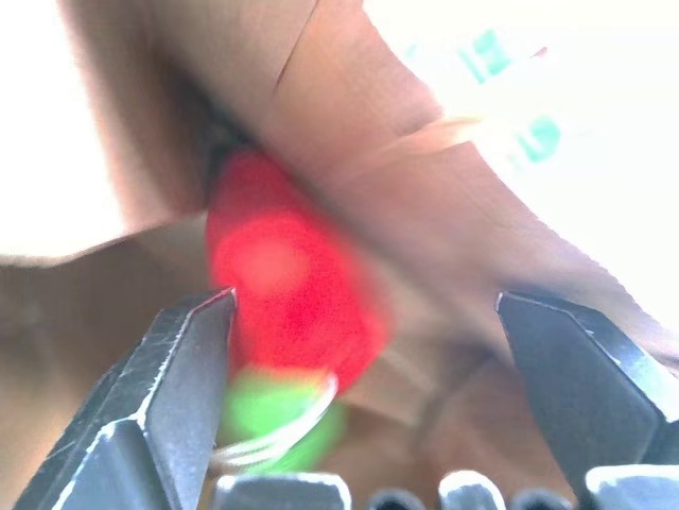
Check if the spot at (554, 345) is closer to camera than the red chili-shaped plush toy at (281, 272).

Yep.

hey which is further back, the spot at (552, 283) or the spot at (296, 480)

spot at (552, 283)

camera to the spot at (507, 223) distance pls
(in inches) Digits only.

3.1

For the spot at (201, 301) and the spot at (166, 426), how much farther from the camera is the first in inches? Digits only.

0.9

Work out how far the spot at (170, 377) is from the camera's viewpoint. (in inches) Digits only.

2.6

Any idea how far the spot at (201, 301) is from the red chili-shaped plush toy at (281, 272) in inches? Digits only.

0.9

